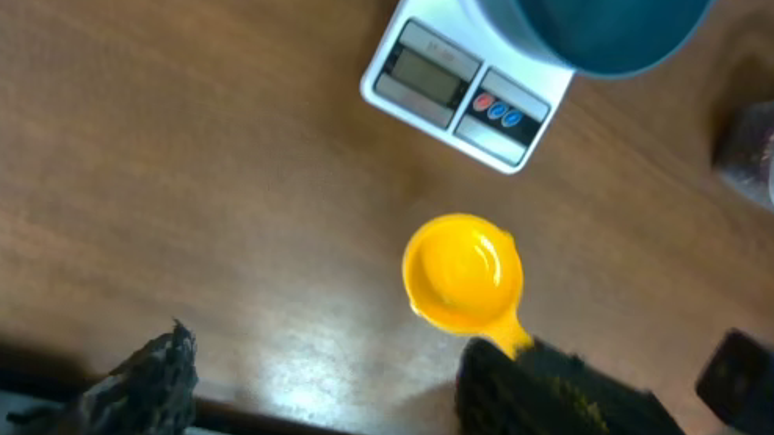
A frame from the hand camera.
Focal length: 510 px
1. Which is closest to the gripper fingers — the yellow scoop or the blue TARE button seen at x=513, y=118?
That would be the yellow scoop.
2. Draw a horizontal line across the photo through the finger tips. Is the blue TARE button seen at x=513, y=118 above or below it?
The blue TARE button seen at x=513, y=118 appears above the finger tips in the photo.
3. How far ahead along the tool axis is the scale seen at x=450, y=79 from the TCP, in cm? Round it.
29 cm forward.
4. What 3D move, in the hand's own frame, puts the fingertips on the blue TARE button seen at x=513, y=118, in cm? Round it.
You'd move 14 cm to the right, 5 cm down and 30 cm forward.
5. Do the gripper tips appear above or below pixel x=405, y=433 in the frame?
The gripper tips appear above pixel x=405, y=433 in the frame.
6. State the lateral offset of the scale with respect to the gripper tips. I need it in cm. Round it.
For the scale: 8 cm to the right.
